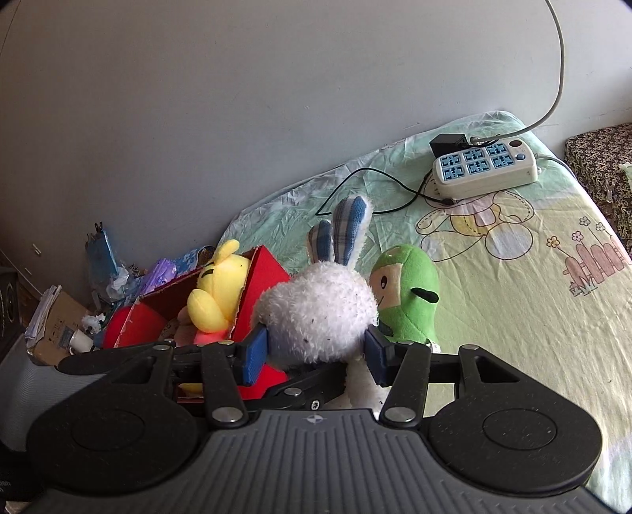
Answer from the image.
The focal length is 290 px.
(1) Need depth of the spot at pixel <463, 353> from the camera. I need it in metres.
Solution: About 0.084 metres from the camera.
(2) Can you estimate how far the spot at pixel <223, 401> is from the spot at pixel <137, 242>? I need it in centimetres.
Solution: approx 116.3 centimetres
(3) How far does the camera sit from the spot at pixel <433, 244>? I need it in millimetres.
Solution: 383 millimetres from the camera.
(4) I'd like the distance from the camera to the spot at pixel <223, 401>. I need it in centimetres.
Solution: I'd say 6.1 centimetres.
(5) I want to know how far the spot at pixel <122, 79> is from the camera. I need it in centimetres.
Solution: Looks like 56.1 centimetres.
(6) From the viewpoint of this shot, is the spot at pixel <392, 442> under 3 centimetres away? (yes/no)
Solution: No
